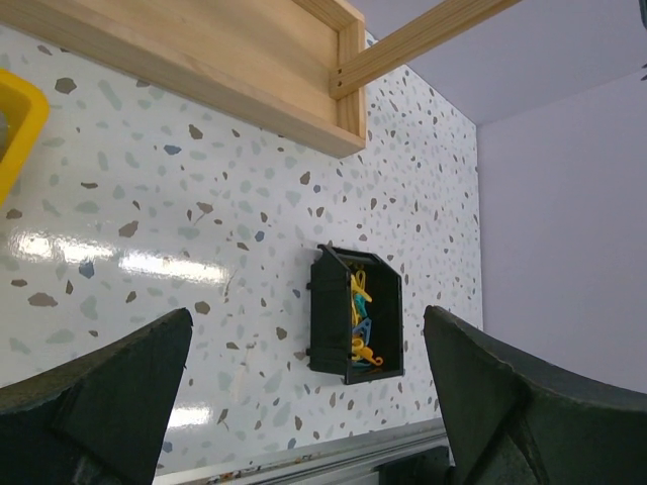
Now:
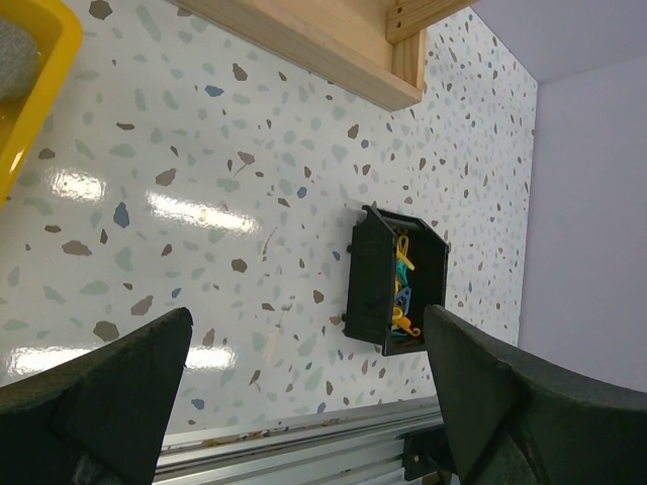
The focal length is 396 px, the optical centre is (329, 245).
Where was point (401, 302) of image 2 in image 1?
[362, 333]
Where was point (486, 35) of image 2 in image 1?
[423, 87]
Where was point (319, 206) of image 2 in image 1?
[277, 248]
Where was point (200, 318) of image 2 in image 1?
hidden
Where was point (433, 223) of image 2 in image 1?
[388, 257]
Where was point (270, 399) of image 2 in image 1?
[239, 438]
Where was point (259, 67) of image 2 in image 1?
[213, 126]
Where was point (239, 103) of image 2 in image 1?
[196, 159]
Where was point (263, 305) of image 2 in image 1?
[227, 344]
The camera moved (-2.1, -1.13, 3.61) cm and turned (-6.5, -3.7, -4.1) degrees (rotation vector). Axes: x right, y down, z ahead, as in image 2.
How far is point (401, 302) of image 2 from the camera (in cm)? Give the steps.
Match in image 1: (362, 333)
Lens distortion: small
Without the rotation = (362, 333) rotated by (6.5, 3.7, 4.1) degrees = (382, 290)
Disparity in x = 382 - 401 = -19 px
Pixels from centre = 382 - 329 = 53 px
Depth = (focal length * move right - pixels from centre * move ahead) / disparity = (396 * (-2.1) - 53 * 3.61) / (-19) = (-831.6 - 191.33) / (-19) = -1022.93 / (-19) = 53.8 cm
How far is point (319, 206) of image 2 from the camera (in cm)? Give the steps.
Match in image 1: (277, 248)
Lens distortion: small
Without the rotation = (277, 248) rotated by (6.5, 3.7, 4.1) degrees = (304, 200)
Disparity in x = 304 - 319 = -15 px
Pixels from centre = 304 - 329 = -25 px
Depth = (focal length * move right - pixels from centre * move ahead) / disparity = (396 * (-2.1) - (-25) * 3.61) / (-15) = (-831.6 - (-90.25)) / (-15) = -741.35 / (-15) = 49.4 cm
